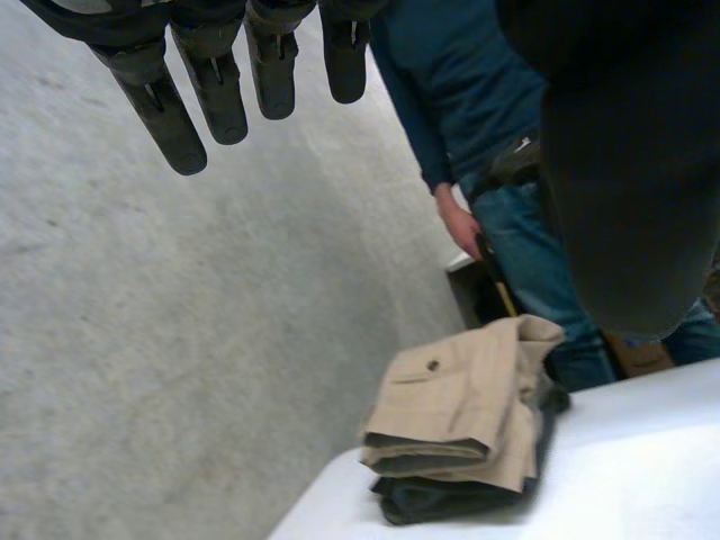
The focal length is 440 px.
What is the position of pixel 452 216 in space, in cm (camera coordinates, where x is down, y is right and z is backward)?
(-14.5, 23.1, -111.6)

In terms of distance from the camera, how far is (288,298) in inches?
38.73

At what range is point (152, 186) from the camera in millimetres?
816

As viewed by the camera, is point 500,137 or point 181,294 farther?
point 500,137

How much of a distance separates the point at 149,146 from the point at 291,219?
0.365 m

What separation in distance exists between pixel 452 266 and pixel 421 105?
0.762 m

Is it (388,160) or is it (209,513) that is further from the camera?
(388,160)

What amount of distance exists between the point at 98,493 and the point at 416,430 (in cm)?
42.0

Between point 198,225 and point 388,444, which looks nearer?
point 388,444

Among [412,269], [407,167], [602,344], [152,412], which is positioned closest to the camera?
[152,412]

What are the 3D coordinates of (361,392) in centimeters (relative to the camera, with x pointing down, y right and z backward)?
(28.2, 0.1, -105.1)

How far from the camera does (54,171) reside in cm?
68.4

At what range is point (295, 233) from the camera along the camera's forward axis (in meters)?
1.093

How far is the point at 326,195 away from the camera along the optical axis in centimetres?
127.1

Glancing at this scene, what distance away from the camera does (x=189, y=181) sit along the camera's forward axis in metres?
0.893

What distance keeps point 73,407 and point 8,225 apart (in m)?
0.268

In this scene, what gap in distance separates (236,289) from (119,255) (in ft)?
0.746

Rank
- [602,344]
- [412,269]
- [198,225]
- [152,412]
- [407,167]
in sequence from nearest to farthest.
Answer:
1. [152,412]
2. [198,225]
3. [602,344]
4. [412,269]
5. [407,167]

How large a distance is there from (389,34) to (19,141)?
78.4 cm

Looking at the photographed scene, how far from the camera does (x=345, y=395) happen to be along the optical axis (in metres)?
1.005

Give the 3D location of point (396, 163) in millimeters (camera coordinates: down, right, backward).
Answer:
(-443, 142, -1778)

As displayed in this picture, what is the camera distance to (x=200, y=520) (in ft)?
2.128

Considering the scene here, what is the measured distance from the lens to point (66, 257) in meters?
0.649
